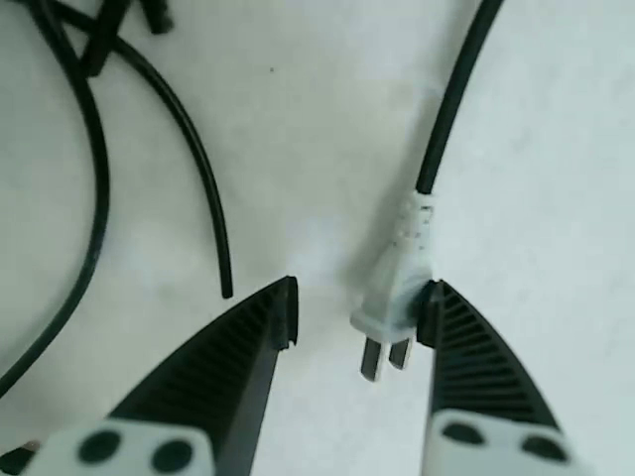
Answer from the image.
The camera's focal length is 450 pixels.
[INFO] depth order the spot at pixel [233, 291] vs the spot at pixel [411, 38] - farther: The spot at pixel [233, 291]
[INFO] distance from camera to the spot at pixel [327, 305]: 5.1in
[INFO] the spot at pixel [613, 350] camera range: 5.3in
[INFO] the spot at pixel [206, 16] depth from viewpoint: 3.9in
